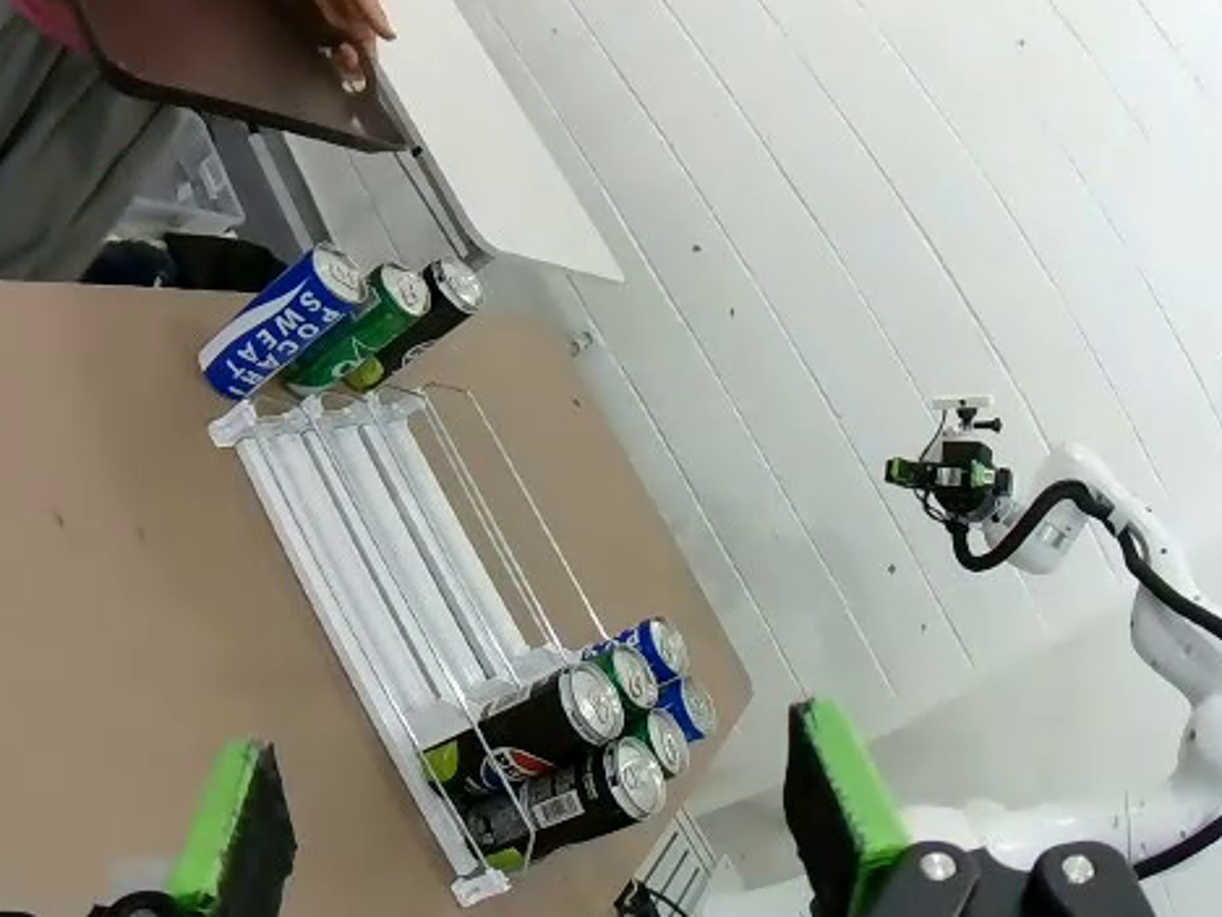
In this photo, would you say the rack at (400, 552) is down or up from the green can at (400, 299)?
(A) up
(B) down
B
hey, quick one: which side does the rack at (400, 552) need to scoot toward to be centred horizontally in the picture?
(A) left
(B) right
B
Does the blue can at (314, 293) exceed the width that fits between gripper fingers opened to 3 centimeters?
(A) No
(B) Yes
B
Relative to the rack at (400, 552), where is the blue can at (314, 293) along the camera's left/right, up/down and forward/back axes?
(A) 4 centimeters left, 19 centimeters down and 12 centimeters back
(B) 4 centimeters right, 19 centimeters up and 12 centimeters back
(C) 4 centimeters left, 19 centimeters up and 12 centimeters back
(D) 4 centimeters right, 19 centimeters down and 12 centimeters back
C
